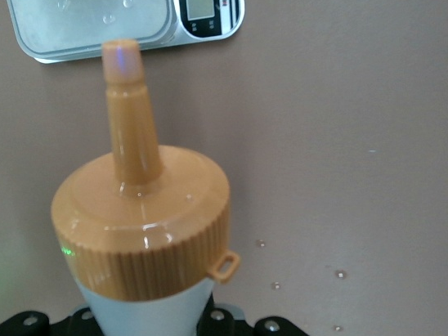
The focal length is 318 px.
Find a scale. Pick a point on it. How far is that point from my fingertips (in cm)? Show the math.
Where the fingertips would meet: pixel (167, 290), depth ≈ 16.4 cm
Scale: pixel (89, 14), depth ≈ 26.0 cm
Forward = object depth − fingertip depth = 26.0 − 16.4 = 9.6 cm
Right of the fingertips ≈ -7.1 cm
Down from the fingertips ≈ -19.3 cm
Straight-line distance = √(forward² + right² + down²) = √(9.6² + (-7.1)² + (-19.3)²) = 22.7 cm
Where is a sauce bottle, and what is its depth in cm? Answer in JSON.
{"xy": [141, 224], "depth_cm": 7.2}
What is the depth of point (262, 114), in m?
0.29
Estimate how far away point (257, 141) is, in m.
0.30
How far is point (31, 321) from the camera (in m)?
0.11
